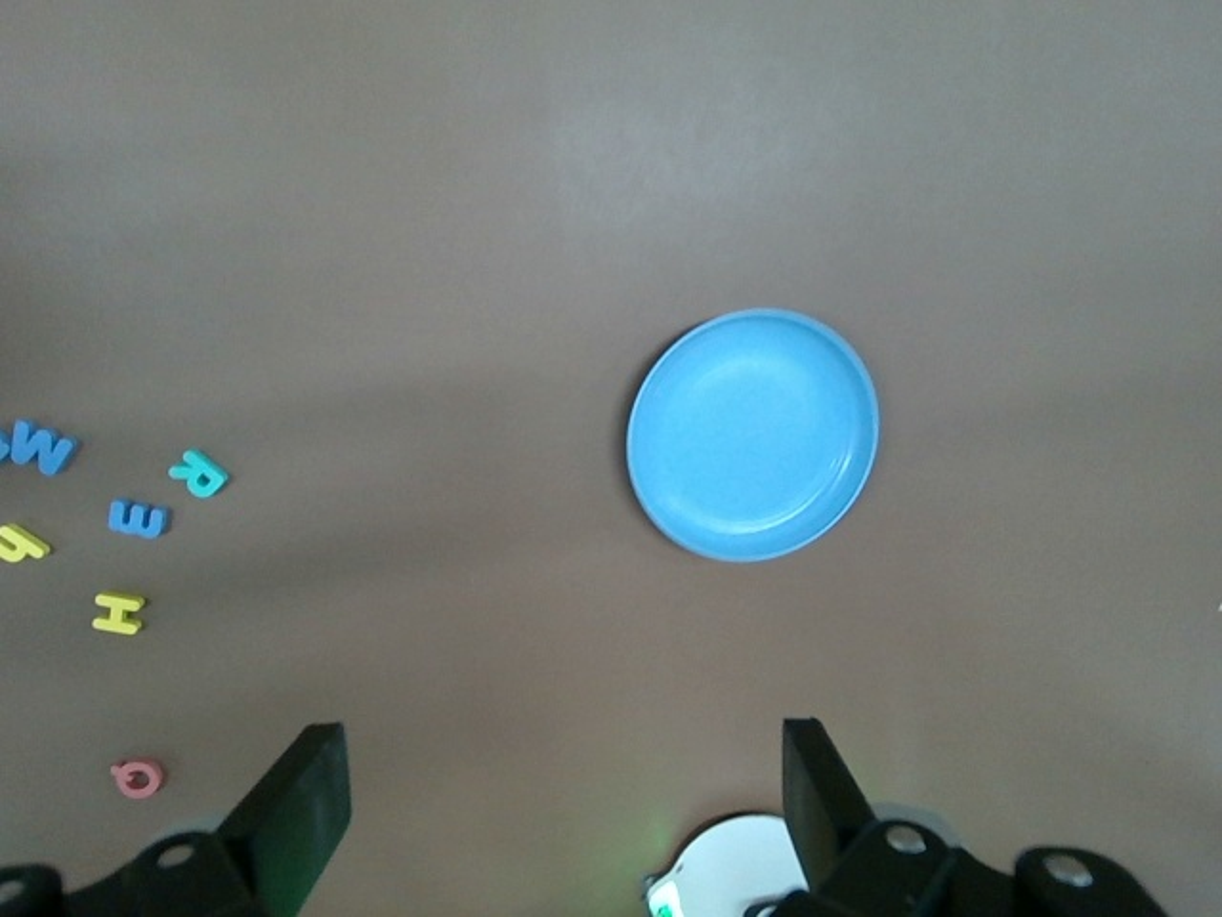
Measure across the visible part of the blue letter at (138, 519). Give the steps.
Real size ≈ 4.2 cm
Edge pixels: (109, 513), (167, 525)
Size in the image = sqrt((167 - 109)^2 + (525 - 513)^2) = 59 px
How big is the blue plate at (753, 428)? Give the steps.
Real size ≈ 19.6 cm
Edge pixels: (753, 310), (753, 560)
Size in the image = 560 - 310 = 250 px
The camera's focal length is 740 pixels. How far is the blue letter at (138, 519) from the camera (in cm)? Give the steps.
Distance = focal length * real size / size in the image = 740 * 4.2 / 59 = 52.7 cm
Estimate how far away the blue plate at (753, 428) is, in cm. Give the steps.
Distance = focal length * real size / size in the image = 740 * 19.6 / 250 = 58.0 cm
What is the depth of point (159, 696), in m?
0.593
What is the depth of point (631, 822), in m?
0.672
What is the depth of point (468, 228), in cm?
52.3
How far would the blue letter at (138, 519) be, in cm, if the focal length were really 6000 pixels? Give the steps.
Distance = focal length * real size / size in the image = 6000 * 4.2 / 59 = 427.1 cm
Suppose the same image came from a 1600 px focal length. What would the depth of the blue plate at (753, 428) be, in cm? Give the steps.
Distance = focal length * real size / size in the image = 1600 * 19.6 / 250 = 125.4 cm
